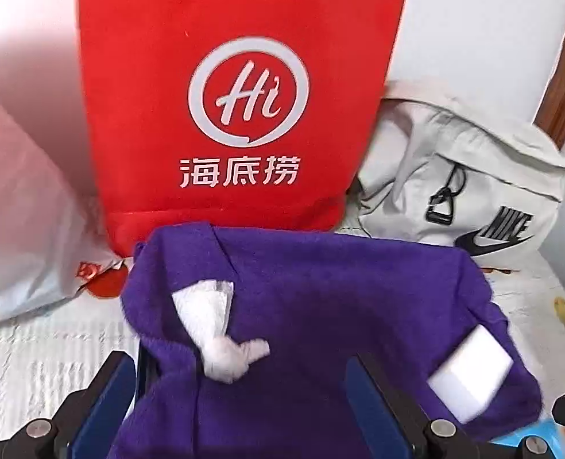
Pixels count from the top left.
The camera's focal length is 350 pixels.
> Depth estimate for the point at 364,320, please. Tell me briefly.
Looking through the camera, the point at 364,320 is about 0.302 m away.
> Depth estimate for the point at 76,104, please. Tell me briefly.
Looking through the camera, the point at 76,104 is about 0.285 m away.
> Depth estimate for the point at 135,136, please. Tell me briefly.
Looking through the camera, the point at 135,136 is about 0.228 m away.
